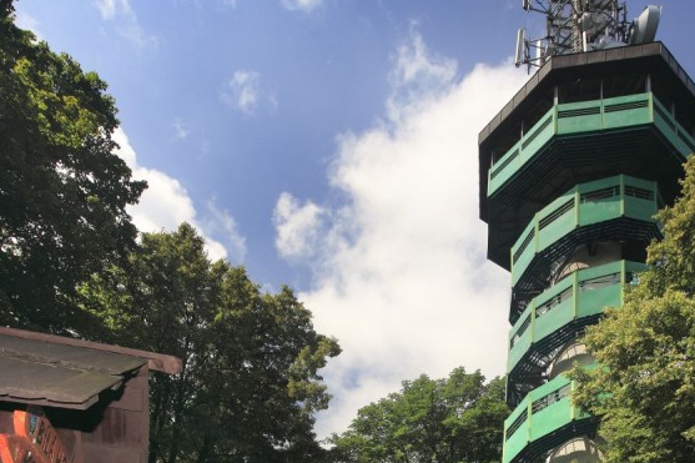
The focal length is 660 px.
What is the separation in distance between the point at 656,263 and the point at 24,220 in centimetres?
1554

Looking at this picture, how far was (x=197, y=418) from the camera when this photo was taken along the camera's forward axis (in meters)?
18.5

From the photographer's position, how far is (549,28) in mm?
35686

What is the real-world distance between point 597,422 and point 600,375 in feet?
22.8

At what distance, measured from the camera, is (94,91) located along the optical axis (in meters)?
16.9

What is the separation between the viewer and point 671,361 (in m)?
12.7

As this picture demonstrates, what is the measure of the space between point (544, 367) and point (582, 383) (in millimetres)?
10537

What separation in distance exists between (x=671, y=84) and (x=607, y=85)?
2718 mm

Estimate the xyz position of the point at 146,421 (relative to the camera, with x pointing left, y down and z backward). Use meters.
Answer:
(1.60, 1.52, -5.26)

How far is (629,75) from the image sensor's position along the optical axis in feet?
94.4

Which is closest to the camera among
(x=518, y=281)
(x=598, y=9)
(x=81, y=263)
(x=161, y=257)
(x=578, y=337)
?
(x=81, y=263)

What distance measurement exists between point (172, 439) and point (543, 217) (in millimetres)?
17268

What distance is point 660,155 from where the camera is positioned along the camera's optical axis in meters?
26.7

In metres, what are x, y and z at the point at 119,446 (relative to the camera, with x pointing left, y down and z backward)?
(1.81, 1.70, -5.23)

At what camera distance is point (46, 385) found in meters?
3.92

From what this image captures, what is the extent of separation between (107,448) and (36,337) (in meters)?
1.08

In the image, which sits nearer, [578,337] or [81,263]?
[81,263]

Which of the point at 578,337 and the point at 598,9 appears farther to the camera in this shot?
the point at 598,9

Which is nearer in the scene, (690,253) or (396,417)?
(690,253)

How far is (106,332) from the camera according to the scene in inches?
596

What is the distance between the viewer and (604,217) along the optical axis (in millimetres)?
25002

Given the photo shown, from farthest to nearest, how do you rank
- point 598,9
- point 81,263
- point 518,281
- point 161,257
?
point 598,9 > point 518,281 > point 161,257 > point 81,263

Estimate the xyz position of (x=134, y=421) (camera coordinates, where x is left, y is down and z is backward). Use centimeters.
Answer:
(170, 152, -528)
